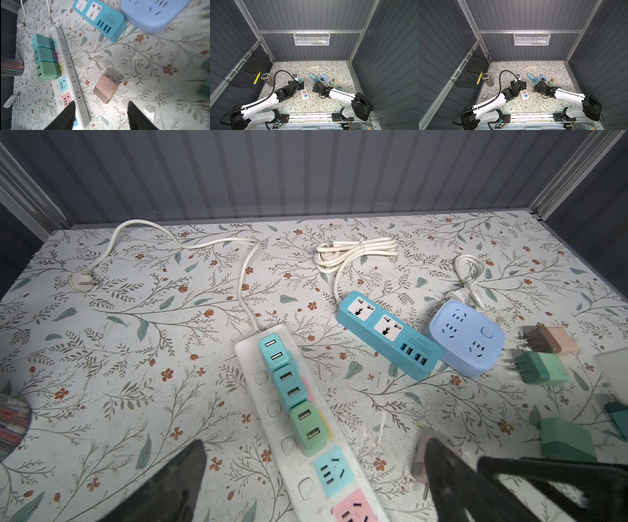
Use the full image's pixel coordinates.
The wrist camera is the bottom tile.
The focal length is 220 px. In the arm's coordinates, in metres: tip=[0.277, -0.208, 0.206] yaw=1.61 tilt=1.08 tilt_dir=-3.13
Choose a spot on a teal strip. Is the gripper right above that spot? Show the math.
Teal strip: at (387, 337)
Going straight down, the gripper lands at: (305, 476)
Error right in the picture: about 0.118 m
Error up in the picture: about 0.158 m
Picture right, in the arm's axes = (cos(yaw), sin(yaw)) = (cos(1.61), sin(1.61)) = (-0.039, 0.999)
Picture up, in the arm's axes = (-sin(yaw), cos(yaw)) = (-0.999, -0.039)
Move = error right * picture right + error up * picture up = 0.118 * (-0.039, 0.999) + 0.158 * (-0.999, -0.039) = (-0.162, 0.112) m
New position = tip + move = (0.277, -0.208) + (-0.162, 0.112) = (0.115, -0.096) m
Distance to move = sqrt((-0.162)^2 + 0.112^2) = 0.197 m
Lined up (within 0.02 m)? 0.197 >= 0.02, so no
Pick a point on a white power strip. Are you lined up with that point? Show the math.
White power strip: at (249, 354)
Going straight down, the gripper lands at: (305, 476)
Error right in the picture: about -0.076 m
Error up in the picture: about 0.131 m
Picture right, in the arm's axes = (cos(yaw), sin(yaw)) = (cos(1.61), sin(1.61)) = (-0.039, 0.999)
Picture up, in the arm's axes = (-sin(yaw), cos(yaw)) = (-0.999, -0.039)
Move = error right * picture right + error up * picture up = -0.076 * (-0.039, 0.999) + 0.131 * (-0.999, -0.039) = (-0.128, -0.081) m
New position = tip + move = (0.277, -0.208) + (-0.128, -0.081) = (0.149, -0.289) m
Distance to move = sqrt((-0.128)^2 + (-0.081)^2) = 0.151 m
Lined up (within 0.02 m)? 0.151 >= 0.02, so no
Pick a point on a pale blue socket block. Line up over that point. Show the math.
Pale blue socket block: at (465, 337)
Going straight down, the gripper lands at: (305, 476)
Error right in the picture: about 0.235 m
Error up in the picture: about 0.160 m
Picture right, in the arm's axes = (cos(yaw), sin(yaw)) = (cos(1.61), sin(1.61)) = (-0.039, 0.999)
Picture up, in the arm's axes = (-sin(yaw), cos(yaw)) = (-0.999, -0.039)
Move = error right * picture right + error up * picture up = 0.235 * (-0.039, 0.999) + 0.160 * (-0.999, -0.039) = (-0.169, 0.229) m
New position = tip + move = (0.277, -0.208) + (-0.169, 0.229) = (0.108, 0.021) m
Distance to move = sqrt((-0.169)^2 + 0.229^2) = 0.285 m
Lined up already (within 0.02 m)? 0.285 >= 0.02, so no
